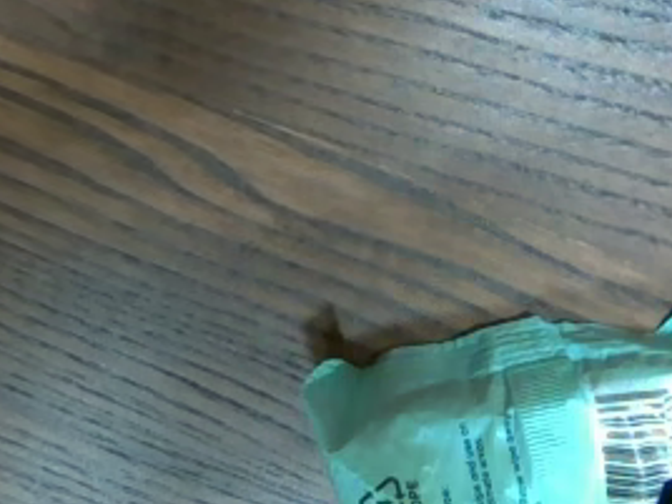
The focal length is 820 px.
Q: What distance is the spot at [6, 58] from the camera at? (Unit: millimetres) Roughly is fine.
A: The spot at [6, 58] sits about 151 millimeters away.
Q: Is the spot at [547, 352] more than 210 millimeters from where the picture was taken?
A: No
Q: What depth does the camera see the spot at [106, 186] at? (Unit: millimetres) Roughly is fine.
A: The spot at [106, 186] sits about 159 millimeters away.
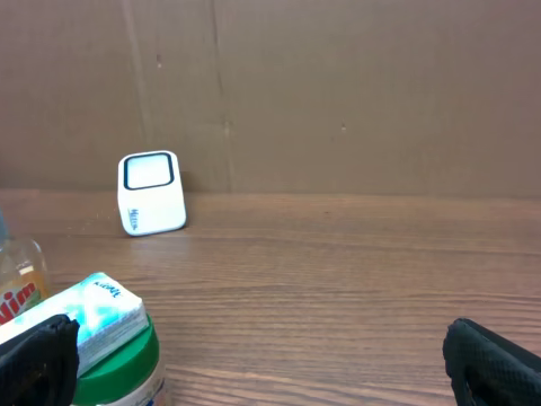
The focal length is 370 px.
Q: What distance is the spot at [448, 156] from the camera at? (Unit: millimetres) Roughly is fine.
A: The spot at [448, 156] sits about 574 millimeters away.
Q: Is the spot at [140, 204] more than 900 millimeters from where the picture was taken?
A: No
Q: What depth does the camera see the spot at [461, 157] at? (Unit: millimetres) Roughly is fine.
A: The spot at [461, 157] sits about 572 millimeters away.
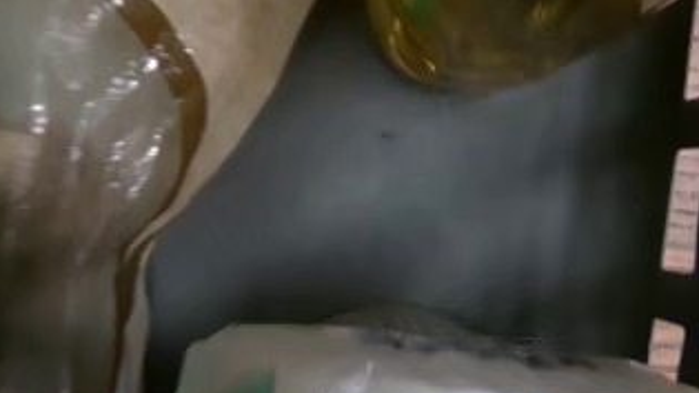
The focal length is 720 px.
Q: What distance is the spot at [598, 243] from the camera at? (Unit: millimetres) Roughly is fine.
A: The spot at [598, 243] sits about 165 millimeters away.
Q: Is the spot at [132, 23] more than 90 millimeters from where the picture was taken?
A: Yes
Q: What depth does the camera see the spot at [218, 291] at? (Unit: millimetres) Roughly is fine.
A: The spot at [218, 291] sits about 168 millimeters away.
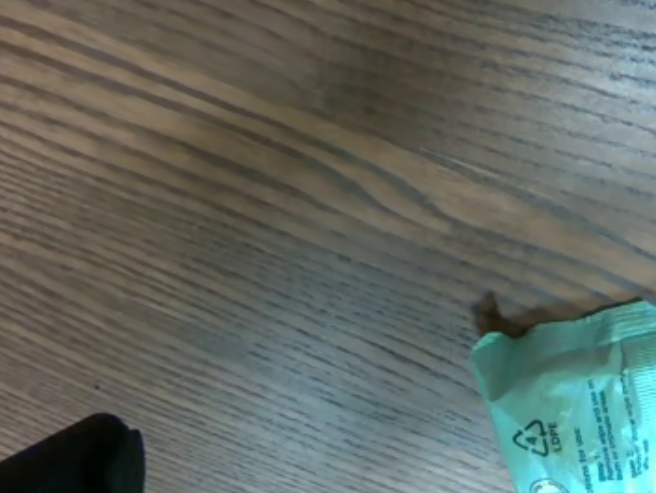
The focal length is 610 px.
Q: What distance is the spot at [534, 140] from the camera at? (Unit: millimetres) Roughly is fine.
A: The spot at [534, 140] sits about 145 millimeters away.
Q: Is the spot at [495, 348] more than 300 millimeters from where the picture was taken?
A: No
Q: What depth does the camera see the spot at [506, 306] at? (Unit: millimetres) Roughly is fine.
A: The spot at [506, 306] sits about 160 millimeters away.
